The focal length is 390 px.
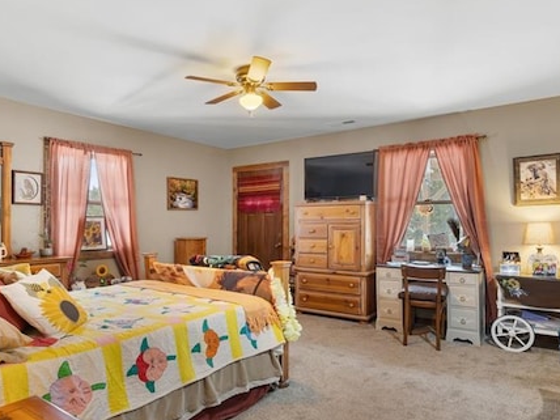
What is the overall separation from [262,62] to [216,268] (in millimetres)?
1681

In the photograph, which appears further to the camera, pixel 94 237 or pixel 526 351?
pixel 94 237

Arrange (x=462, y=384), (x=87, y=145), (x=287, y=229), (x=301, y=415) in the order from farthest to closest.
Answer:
(x=287, y=229) > (x=87, y=145) > (x=462, y=384) > (x=301, y=415)

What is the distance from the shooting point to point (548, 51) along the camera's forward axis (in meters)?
3.29

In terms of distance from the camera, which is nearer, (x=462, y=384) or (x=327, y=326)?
(x=462, y=384)

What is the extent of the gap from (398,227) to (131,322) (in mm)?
3891

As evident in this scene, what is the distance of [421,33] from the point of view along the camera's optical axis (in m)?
2.91

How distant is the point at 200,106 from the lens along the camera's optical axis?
4490 mm

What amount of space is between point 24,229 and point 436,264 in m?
4.82

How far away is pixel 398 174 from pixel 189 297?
346cm

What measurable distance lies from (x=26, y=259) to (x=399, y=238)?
14.5 feet

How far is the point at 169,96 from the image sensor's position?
410 cm

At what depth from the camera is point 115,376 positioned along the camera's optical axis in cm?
185

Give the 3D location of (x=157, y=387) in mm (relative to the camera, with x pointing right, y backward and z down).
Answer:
(-665, -2026, 964)

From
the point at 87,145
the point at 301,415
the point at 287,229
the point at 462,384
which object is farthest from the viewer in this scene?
the point at 287,229

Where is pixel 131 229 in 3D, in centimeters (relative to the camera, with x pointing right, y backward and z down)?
(-202, -515, 27)

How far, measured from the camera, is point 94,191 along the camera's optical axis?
4940 millimetres

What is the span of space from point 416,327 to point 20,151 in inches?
197

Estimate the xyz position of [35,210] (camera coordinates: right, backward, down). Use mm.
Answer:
(-2811, -4317, 4)

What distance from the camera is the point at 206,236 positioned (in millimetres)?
6527

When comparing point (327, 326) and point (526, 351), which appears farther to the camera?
point (327, 326)

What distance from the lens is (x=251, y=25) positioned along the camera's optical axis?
2725 mm

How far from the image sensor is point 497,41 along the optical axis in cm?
307
